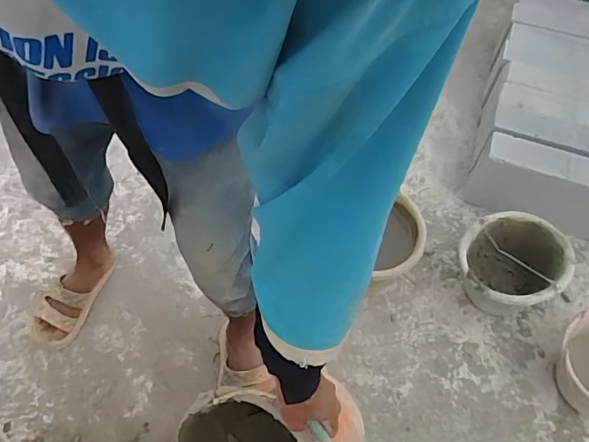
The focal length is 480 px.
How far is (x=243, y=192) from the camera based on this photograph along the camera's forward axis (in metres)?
0.639

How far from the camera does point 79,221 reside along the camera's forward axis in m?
0.956

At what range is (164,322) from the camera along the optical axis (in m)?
1.157

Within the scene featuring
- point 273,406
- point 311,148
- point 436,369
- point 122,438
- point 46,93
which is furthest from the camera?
point 436,369

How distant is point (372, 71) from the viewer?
240mm

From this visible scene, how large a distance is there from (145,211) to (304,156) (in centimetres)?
111.2

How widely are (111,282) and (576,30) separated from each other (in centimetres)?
159.7

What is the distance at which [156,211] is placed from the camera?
4.389 feet

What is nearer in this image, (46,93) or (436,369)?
(46,93)

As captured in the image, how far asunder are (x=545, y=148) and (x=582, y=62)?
444mm

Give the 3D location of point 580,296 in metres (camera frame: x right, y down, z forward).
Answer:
(0.736, 0.194, 1.240)

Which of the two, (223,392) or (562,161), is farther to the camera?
(562,161)

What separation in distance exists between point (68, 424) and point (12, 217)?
1.974ft

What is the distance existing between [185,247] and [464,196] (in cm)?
93.3

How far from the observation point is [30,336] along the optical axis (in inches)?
44.25

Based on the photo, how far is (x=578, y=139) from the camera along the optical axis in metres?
1.263

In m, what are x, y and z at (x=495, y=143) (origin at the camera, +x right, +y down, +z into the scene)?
(0.515, -0.198, 1.223)

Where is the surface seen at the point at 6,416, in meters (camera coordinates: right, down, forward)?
(-0.610, 0.412, 1.028)

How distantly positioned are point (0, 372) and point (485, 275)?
1175mm

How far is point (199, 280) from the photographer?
28.83 inches

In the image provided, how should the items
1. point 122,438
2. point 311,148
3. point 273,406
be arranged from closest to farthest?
1. point 311,148
2. point 273,406
3. point 122,438

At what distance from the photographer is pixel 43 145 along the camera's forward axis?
58.9cm
